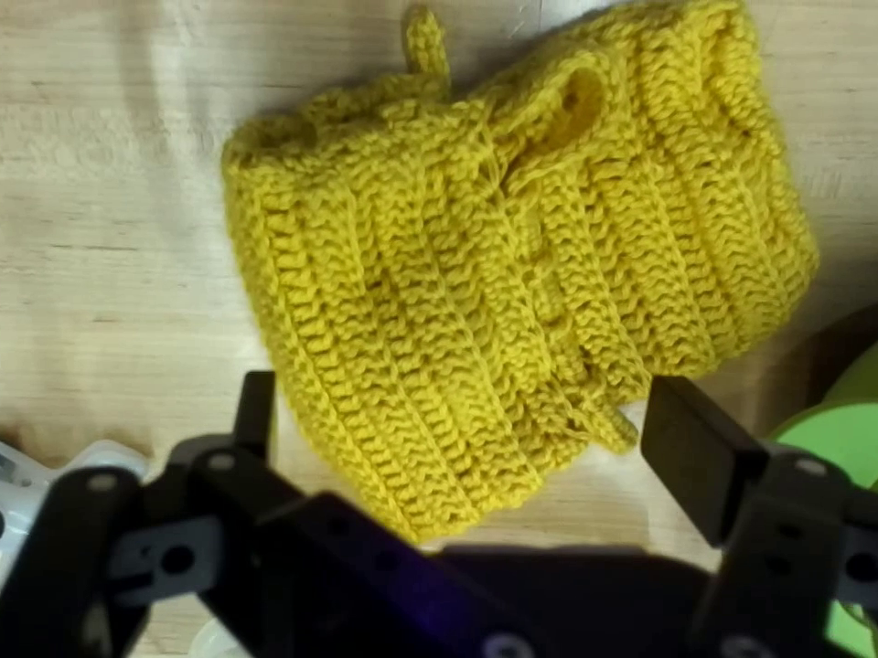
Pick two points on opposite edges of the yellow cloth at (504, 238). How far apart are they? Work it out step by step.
True size ≈ 19.3 cm
Opposite edges: (264, 346), (773, 119)
Apparent size = sqrt((773 - 264)^2 + (346 - 119)^2) = 557 px
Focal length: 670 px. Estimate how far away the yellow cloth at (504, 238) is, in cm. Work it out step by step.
Depth = focal length * true size / apparent size = 670 * 19.3 / 557 = 23.2 cm
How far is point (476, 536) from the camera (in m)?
0.32
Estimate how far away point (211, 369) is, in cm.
28.1
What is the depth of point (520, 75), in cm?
22.3
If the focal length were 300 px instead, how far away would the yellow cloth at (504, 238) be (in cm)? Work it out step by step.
Depth = focal length * true size / apparent size = 300 * 19.3 / 557 = 10.4 cm
